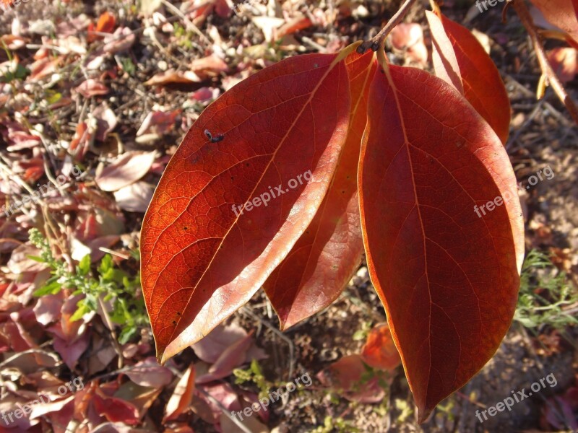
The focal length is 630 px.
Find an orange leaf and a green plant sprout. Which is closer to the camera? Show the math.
Orange leaf: pixel (439, 229), depth ~ 19.6 cm
Green plant sprout: pixel (95, 288), depth ~ 32.2 cm
Depths: 19.6 < 32.2
Answer: orange leaf
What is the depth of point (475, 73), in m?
0.255
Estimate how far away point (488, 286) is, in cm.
19.2
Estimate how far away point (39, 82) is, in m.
0.426
